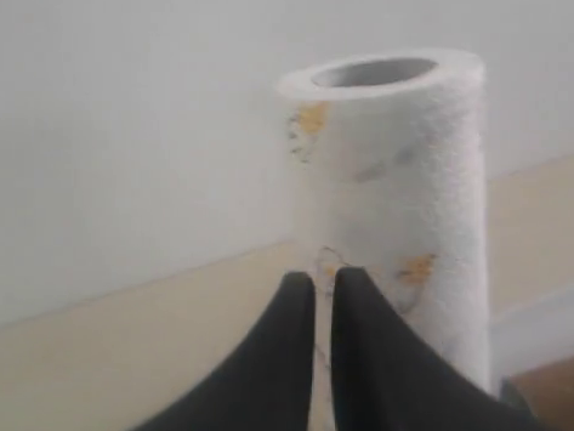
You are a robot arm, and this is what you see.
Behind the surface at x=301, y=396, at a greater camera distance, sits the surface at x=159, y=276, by 0.540 m.
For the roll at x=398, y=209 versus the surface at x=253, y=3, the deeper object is the surface at x=253, y=3.
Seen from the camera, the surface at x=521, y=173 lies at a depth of 0.684 m.
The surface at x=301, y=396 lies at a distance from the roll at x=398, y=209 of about 0.145 m.
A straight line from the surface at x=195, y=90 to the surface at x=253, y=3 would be 0.095 m long.
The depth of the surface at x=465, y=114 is 0.208 m.
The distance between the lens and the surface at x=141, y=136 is 0.556 m.
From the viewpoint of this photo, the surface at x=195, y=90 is 0.552 m away.
